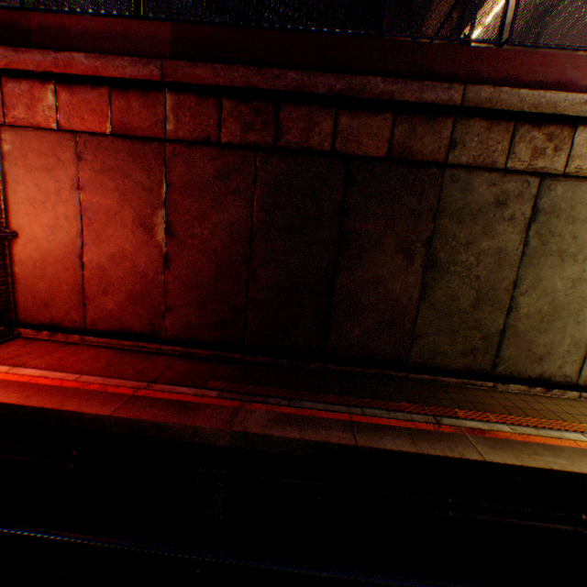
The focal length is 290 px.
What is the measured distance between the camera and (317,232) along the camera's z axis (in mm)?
6648

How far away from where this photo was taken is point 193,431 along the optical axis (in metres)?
4.76

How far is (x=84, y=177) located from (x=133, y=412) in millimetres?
5360

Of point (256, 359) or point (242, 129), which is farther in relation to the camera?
point (256, 359)

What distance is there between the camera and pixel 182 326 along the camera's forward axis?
7254mm

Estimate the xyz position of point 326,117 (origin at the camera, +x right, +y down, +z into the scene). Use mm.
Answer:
(699, -3668, 6129)

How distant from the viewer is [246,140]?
20.6 feet

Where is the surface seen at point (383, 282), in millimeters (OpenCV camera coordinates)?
(2089, -265, 6785)

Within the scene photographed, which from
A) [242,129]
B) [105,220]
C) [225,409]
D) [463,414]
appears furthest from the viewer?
[105,220]

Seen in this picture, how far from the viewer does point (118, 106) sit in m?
6.30

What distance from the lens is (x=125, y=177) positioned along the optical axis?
6621 millimetres

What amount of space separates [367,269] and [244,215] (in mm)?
3061

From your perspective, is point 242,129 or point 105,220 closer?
point 242,129

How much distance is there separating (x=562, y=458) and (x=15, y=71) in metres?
12.7

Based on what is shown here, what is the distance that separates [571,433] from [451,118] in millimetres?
6520

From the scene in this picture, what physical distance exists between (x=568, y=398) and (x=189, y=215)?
9778mm

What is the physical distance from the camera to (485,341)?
694cm

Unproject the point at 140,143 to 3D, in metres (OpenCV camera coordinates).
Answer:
(-3.36, -3.30, 6.46)

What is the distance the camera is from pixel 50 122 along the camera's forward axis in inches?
253

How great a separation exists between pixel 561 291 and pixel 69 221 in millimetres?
11441

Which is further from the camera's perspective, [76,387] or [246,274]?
[246,274]

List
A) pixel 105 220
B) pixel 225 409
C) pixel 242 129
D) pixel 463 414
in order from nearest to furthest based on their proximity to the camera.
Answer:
pixel 225 409 → pixel 463 414 → pixel 242 129 → pixel 105 220

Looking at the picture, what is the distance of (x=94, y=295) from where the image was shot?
7219 millimetres
